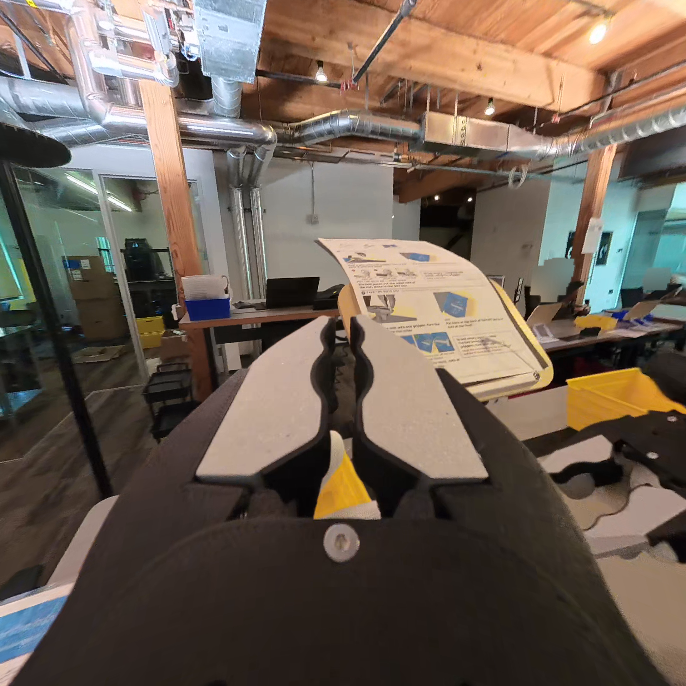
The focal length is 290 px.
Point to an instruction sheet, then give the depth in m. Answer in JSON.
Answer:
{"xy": [427, 308], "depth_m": 0.484}

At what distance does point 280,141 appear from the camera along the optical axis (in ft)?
10.024

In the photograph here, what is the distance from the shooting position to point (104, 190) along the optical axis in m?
3.012

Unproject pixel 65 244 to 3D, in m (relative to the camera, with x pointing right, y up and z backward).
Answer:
(-2.996, 1.058, -3.104)

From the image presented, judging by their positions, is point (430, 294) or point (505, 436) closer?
point (505, 436)

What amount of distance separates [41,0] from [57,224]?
6.953 ft

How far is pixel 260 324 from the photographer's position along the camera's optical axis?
1633 mm

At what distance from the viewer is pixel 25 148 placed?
1043 mm

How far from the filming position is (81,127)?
8.027 ft

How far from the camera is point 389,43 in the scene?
243.2 cm

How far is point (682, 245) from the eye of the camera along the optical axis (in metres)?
4.898

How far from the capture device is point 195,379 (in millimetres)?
2534

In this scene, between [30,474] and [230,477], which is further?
[30,474]

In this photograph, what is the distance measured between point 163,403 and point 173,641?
333.1 centimetres

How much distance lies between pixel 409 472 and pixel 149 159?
13.527ft

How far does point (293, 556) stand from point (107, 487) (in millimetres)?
1963

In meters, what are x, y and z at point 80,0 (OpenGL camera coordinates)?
(-1.432, 1.869, -1.573)

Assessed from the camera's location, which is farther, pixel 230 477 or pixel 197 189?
pixel 197 189
